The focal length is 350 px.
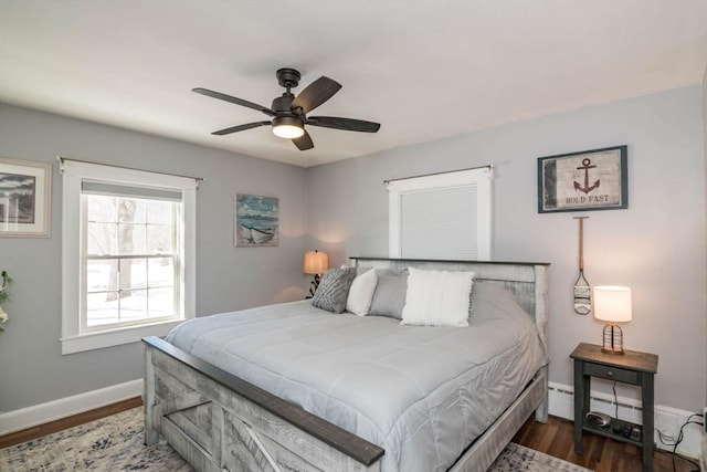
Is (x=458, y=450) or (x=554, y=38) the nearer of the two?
(x=458, y=450)

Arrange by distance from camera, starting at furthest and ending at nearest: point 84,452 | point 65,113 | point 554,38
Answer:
point 65,113 > point 84,452 > point 554,38

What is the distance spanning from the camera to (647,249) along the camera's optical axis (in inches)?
100

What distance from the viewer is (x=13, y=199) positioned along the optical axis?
108 inches

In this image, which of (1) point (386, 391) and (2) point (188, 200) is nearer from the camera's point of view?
(1) point (386, 391)

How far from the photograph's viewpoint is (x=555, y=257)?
2941 millimetres

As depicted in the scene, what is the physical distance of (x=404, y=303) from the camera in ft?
9.30

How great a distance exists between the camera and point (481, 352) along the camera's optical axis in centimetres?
197

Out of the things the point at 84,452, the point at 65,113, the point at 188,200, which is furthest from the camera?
the point at 188,200

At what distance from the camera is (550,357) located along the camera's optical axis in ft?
9.61

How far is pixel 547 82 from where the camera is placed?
94.1 inches

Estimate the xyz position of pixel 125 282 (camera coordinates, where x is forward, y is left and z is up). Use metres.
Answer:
(3.39, 2.21, -0.45)

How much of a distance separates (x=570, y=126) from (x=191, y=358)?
328cm

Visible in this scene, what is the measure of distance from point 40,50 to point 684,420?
466 centimetres

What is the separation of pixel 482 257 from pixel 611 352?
3.97 ft

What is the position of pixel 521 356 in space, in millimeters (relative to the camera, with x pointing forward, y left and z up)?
(2336, -1121, -801)

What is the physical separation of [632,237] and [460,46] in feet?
6.35

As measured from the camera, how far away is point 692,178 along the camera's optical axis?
2406 mm

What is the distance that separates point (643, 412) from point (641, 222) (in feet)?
4.25

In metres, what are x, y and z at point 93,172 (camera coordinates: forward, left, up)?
(3.11, 2.30, 0.56)

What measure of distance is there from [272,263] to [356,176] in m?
1.56

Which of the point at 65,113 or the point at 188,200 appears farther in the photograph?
the point at 188,200

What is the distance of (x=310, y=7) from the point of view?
162cm
